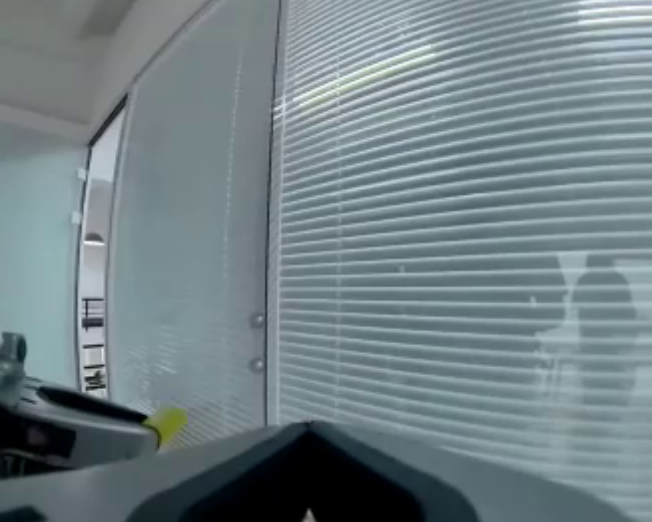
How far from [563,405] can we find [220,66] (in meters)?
1.18

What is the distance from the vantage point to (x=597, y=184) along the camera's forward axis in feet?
1.06

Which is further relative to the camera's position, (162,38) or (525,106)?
(162,38)

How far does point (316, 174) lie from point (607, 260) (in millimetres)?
510

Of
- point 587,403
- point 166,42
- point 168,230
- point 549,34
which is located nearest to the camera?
point 587,403

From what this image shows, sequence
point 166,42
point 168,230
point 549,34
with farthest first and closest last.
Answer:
point 166,42 → point 168,230 → point 549,34

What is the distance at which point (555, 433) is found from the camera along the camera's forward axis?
0.32 metres

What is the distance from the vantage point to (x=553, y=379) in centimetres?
33.5

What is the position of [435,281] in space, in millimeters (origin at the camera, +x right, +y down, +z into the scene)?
(168, 31, 445)

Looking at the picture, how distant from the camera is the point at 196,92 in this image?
921 mm

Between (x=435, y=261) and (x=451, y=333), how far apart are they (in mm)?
112

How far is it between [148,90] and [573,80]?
1586 mm

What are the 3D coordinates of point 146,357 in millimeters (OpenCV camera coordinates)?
(-657, 348, 974)

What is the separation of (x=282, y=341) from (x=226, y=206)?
379mm

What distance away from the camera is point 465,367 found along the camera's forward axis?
406 mm

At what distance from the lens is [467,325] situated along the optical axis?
0.41m

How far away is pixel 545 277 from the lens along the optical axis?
35.6 centimetres

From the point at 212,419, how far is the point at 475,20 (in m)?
1.07

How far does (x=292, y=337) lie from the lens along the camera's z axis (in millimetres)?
593

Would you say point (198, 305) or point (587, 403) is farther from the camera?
point (198, 305)

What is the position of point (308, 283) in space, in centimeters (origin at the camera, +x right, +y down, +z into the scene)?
(-3.5, 4.4, 58.2)

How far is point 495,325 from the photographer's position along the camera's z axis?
0.39 meters

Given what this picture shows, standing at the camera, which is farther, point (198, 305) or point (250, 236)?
point (198, 305)
